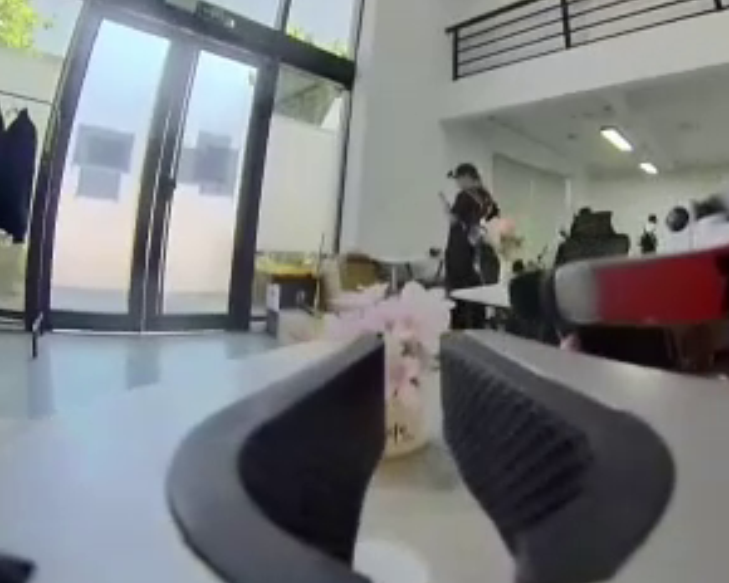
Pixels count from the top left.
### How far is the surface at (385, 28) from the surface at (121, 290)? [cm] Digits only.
329.5

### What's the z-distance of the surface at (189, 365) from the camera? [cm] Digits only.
236.6

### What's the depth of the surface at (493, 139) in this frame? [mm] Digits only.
4463

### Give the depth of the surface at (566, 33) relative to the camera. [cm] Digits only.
265.5

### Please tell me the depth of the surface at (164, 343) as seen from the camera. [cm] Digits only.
263.8

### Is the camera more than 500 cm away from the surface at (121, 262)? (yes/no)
no

